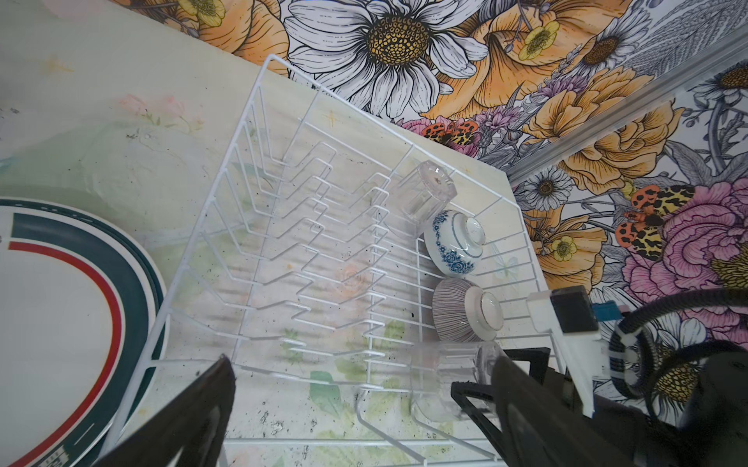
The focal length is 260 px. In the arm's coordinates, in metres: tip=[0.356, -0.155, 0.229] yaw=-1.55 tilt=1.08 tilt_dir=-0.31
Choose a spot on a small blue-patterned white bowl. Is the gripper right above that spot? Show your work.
Small blue-patterned white bowl: pixel (456, 236)
Where the gripper would land: (244, 384)
Error right in the image ~ 0.258 m
Error up in the image ~ 0.186 m
Image right, in the arm's axes = (cos(yaw), sin(yaw)) = (cos(-1.55), sin(-1.55)) = (0.021, -1.000)
Image up, in the arm's axes = (-sin(yaw), cos(yaw)) = (1.000, 0.021)
Move = error right * image right + error up * image up = 0.258 * (0.021, -1.000) + 0.186 * (1.000, 0.021) = (0.191, -0.254) m
Target = tip + move = (0.356, -0.155) + (0.191, -0.254) = (0.547, -0.409) m
Distance to move = sqrt(0.191**2 + (-0.254)**2) = 0.318 m
Lined up (within 0.02 m)? 0.318 >= 0.02, so no
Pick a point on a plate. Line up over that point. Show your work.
Plate: pixel (82, 283)
Where the gripper would land: (244, 384)
Error right in the image ~ -0.136 m
Error up in the image ~ 0.064 m
Image right, in the arm's axes = (cos(yaw), sin(yaw)) = (cos(-1.55), sin(-1.55)) = (0.021, -1.000)
Image up, in the arm's axes = (-sin(yaw), cos(yaw)) = (1.000, 0.021)
Move = error right * image right + error up * image up = -0.136 * (0.021, -1.000) + 0.064 * (1.000, 0.021) = (0.061, 0.137) m
Target = tip + move = (0.356, -0.155) + (0.061, 0.137) = (0.417, -0.018) m
Distance to move = sqrt(0.061**2 + 0.137**2) = 0.150 m
Lined up already (within 0.02 m)? 0.150 >= 0.02, so no
